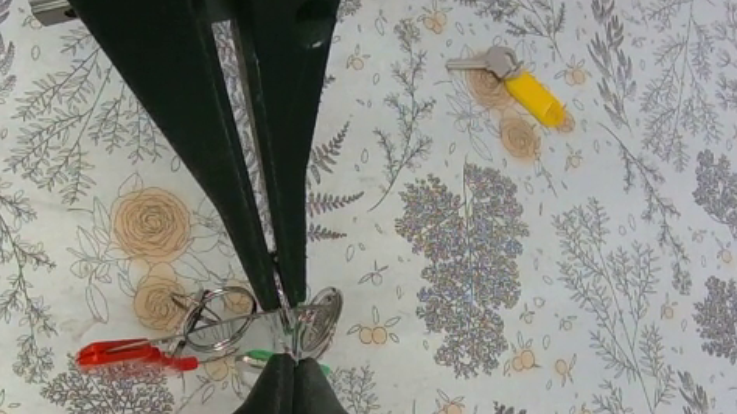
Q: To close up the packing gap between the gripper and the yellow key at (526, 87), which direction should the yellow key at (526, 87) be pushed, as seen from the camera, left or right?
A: left
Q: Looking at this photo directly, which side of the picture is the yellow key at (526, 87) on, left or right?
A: right
